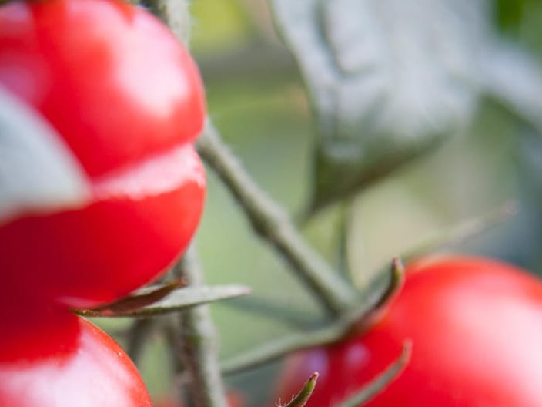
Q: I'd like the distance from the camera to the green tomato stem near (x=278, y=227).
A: Approx. 0.18 metres
